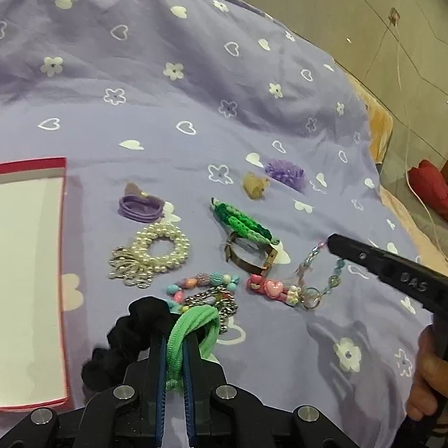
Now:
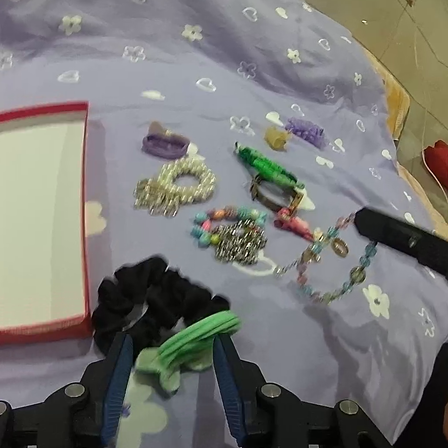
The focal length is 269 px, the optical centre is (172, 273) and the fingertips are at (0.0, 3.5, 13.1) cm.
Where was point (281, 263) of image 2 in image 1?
[251, 330]
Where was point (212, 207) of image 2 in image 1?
[184, 276]
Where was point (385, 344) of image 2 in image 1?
[355, 395]
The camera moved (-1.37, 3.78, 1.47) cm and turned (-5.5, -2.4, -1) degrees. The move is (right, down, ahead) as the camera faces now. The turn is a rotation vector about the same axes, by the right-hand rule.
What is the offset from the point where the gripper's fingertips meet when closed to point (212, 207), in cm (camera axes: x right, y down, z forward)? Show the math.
In image 1: (184, 276)
Lens distortion: small
With the camera's turn undone = (184, 276) rotated by (5.5, 2.4, 1) degrees = (196, 250)
Disparity in y = 250 - 207 = 43 px
Pixels from centre = 250 - 273 = -23 px
Depth = (focal length * move down - pixels from centre * move ahead) / disparity = (269 * 3.78 - (-23) * 1.47) / 43 = (1016.82 - (-33.81)) / 43 = 1050.63 / 43 = 24.4 cm
Right of the camera: about 3.8 cm
Down from the camera: about -6.1 cm
From the fingertips = (right, down, depth) - fingertips = (3.8, -6.1, 24.4) - (0.0, 3.5, 13.1) = (3.8, -9.6, 11.3) cm
Between the fingers? no
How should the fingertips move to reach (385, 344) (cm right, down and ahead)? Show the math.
In image 1: (355, 395)
Lens distortion: too large to triangulate
Estimated depth: about 17.6 cm
Right of the camera: about 18.9 cm
Down from the camera: about 6.3 cm
From the fingertips = (right, down, depth) - fingertips = (18.9, 6.3, 17.6) - (0.0, 3.5, 13.1) = (18.9, 2.8, 4.5) cm
Between the fingers? no
